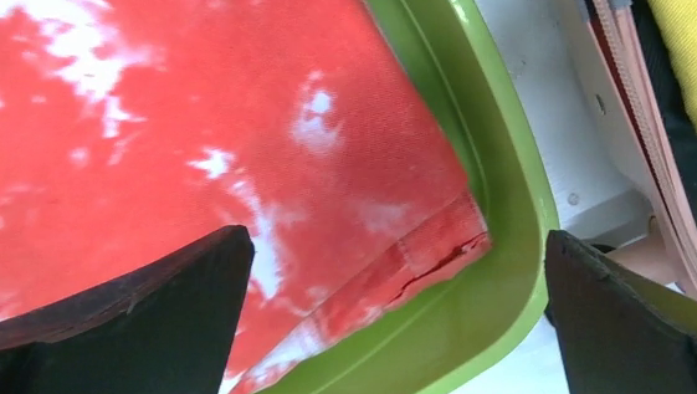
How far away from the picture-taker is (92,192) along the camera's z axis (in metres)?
0.231

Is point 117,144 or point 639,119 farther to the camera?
point 117,144

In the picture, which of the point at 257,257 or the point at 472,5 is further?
the point at 257,257

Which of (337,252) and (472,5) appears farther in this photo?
(337,252)

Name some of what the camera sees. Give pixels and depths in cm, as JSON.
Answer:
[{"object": "lime-green tub", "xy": [487, 172], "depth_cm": 24.0}, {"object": "red-and-white cloth", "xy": [139, 85], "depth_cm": 21.9}]

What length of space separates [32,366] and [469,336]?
0.623 feet

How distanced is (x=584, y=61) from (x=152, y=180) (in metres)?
0.193

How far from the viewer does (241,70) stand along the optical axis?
215mm

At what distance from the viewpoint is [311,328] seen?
0.812ft

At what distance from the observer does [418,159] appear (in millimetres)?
217

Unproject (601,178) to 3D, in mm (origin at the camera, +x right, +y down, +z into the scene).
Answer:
(136, -10, 275)

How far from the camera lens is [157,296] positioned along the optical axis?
0.102 meters

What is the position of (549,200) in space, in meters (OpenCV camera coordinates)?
(0.080, 0.002, 0.207)

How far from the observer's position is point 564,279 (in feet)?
0.409

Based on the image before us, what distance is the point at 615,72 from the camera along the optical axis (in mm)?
162

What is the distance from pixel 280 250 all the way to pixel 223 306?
9.5cm

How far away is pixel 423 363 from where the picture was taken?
24.2cm
